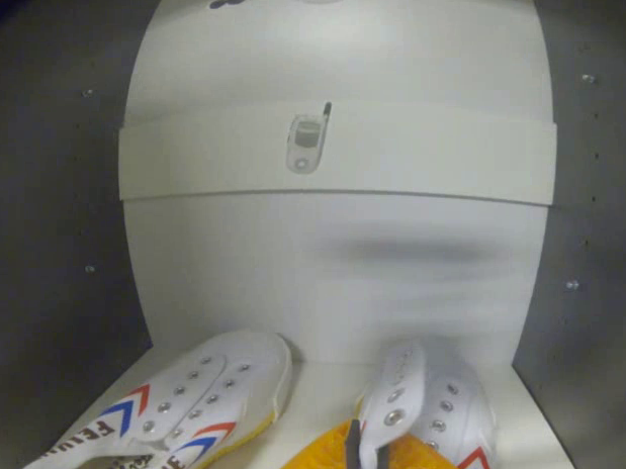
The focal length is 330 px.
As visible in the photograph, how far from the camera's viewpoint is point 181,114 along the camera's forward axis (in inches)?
9.49

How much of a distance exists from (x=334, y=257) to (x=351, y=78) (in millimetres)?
154

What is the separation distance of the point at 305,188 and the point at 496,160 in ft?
0.453

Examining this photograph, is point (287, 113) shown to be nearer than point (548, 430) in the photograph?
No

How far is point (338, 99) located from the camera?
222 millimetres

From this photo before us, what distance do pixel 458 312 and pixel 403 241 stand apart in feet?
0.261

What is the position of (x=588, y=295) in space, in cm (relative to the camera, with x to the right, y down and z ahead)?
(15.7, 3.4, 14.0)

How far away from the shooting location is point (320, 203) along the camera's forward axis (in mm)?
236

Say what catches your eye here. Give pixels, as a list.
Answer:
- shoe cabinet [20, 246]

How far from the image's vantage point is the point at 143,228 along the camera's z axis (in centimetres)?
26.4

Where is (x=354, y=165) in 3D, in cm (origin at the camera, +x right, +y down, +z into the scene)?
(2.7, -5.6, 22.7)

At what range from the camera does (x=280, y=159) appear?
0.771ft

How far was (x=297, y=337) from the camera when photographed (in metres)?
0.260

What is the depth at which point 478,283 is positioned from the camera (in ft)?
0.736

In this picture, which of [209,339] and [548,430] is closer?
[548,430]

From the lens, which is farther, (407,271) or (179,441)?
(407,271)

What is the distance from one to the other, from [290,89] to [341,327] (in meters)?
0.215

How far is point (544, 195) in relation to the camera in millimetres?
201
